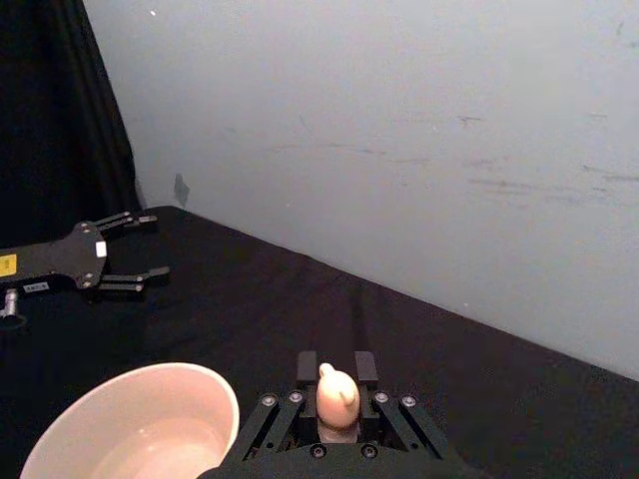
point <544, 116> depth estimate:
33 centimetres
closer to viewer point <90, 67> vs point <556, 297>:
point <556, 297>
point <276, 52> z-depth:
51 centimetres
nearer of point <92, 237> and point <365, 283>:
point <92, 237>
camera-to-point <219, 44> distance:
58 centimetres
